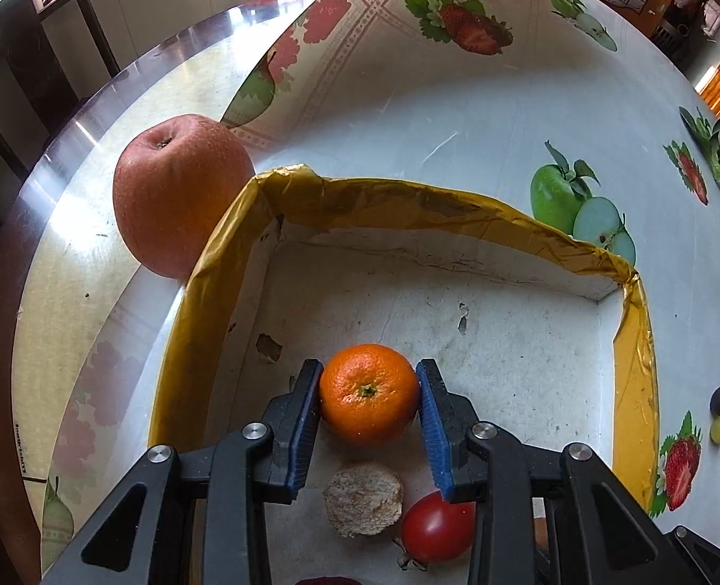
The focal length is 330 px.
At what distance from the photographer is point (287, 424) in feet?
0.276

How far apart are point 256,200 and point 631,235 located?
0.224 m

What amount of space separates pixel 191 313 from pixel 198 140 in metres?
0.067

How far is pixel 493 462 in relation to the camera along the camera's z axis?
6.5 cm

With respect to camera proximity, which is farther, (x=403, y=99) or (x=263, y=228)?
(x=403, y=99)

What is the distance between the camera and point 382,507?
3.93 inches

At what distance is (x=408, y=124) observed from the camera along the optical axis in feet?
0.561

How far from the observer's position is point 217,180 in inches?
4.31

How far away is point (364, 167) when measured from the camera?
0.166m

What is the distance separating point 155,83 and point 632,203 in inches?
17.94

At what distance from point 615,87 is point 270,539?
1.284ft

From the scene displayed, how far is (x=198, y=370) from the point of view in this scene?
0.092 meters

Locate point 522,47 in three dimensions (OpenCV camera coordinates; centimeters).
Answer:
(12.7, -19.2, 17.9)

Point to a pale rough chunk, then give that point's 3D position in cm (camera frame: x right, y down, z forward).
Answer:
(362,499), at (0.1, 7.5, 10.1)

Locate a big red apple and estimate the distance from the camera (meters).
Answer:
(181, 196), 0.103 meters

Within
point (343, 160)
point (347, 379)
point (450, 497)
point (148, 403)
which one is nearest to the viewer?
point (450, 497)

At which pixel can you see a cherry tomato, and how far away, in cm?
(438, 527), 8.9 cm

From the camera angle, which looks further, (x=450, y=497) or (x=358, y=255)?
(x=358, y=255)

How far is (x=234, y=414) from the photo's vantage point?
11.8 centimetres

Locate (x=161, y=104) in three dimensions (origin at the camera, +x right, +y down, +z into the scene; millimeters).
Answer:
(-194, -180, 235)
